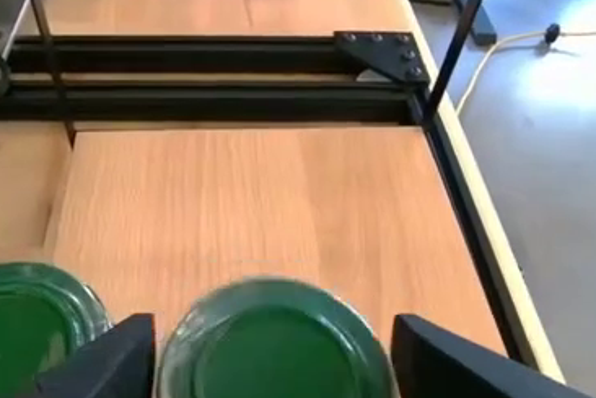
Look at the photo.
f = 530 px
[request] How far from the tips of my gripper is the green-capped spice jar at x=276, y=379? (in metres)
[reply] 0.015 m
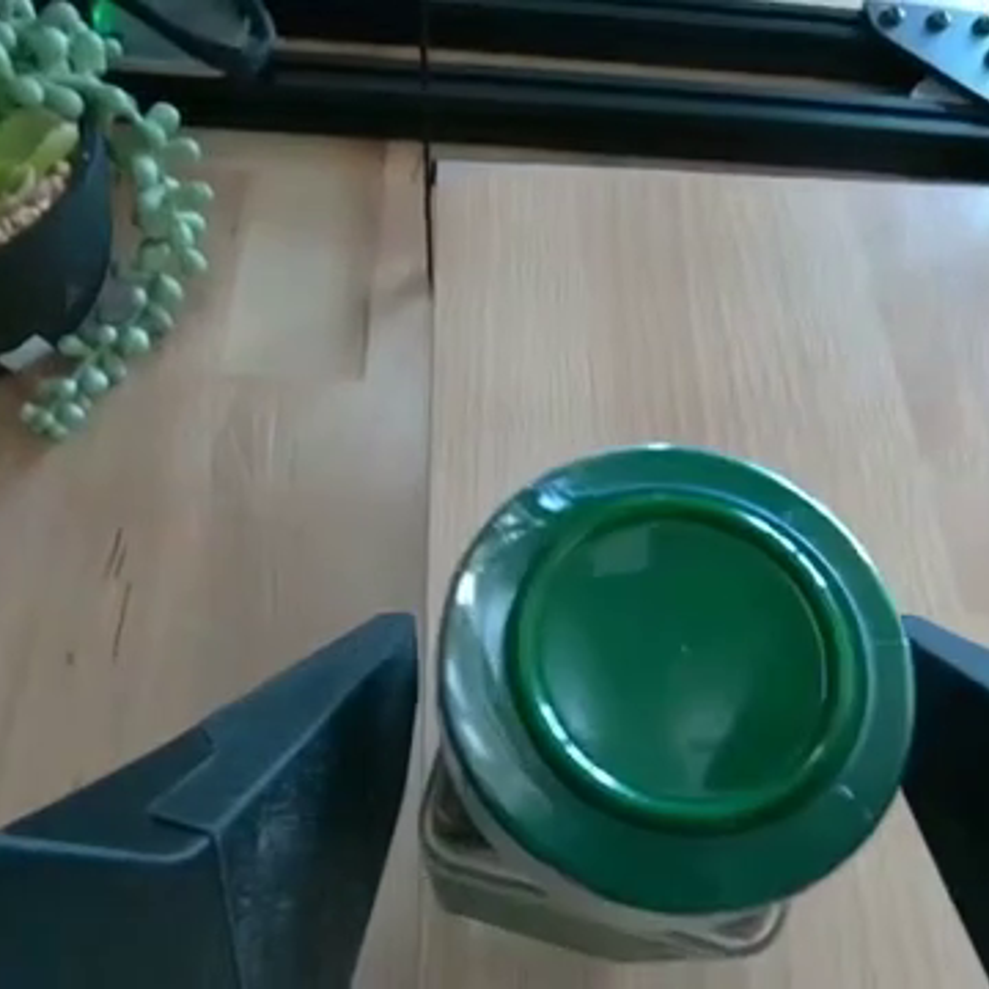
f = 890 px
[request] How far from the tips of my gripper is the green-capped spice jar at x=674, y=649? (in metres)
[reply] 0.028 m
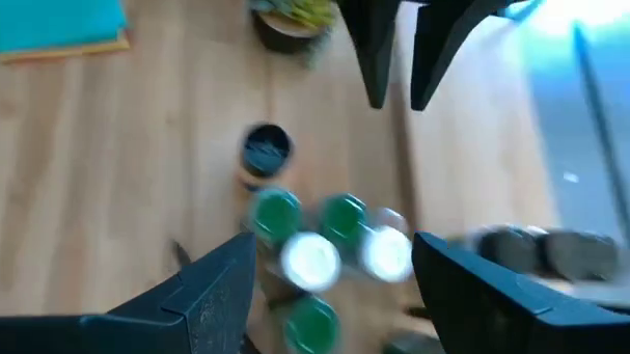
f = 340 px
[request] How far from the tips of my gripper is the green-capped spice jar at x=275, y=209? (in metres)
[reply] 0.170 m
